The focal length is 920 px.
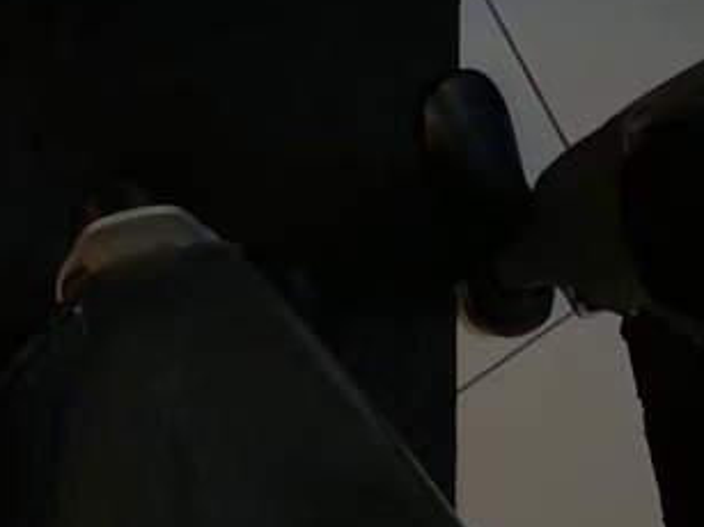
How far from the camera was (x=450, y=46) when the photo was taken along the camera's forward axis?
0.633 m

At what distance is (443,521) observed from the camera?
0.385 feet

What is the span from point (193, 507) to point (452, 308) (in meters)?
0.552

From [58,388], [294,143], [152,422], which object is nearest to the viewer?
[58,388]

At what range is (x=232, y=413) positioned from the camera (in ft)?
0.435

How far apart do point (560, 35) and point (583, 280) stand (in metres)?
0.255

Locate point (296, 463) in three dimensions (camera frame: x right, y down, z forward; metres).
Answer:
(-0.007, 0.026, 0.122)

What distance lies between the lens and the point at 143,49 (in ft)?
1.884

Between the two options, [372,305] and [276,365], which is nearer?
[276,365]

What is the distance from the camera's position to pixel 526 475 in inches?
27.23

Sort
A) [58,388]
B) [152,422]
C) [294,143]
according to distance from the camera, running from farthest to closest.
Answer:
[294,143]
[152,422]
[58,388]

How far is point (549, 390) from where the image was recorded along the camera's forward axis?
68.5cm

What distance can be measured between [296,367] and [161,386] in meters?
0.021

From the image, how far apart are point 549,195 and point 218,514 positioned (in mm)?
410

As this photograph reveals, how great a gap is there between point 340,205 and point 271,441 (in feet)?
1.668

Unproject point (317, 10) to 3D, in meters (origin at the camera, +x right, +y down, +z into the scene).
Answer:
(-0.023, -0.168, 0.605)

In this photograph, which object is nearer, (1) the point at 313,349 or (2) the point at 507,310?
(1) the point at 313,349

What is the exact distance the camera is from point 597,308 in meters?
0.471

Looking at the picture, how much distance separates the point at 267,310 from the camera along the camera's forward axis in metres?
0.168

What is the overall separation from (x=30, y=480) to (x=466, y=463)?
0.613 meters

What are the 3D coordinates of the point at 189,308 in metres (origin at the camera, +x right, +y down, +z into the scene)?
(-0.030, 0.008, 0.169)

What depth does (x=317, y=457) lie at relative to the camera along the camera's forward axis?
123 millimetres
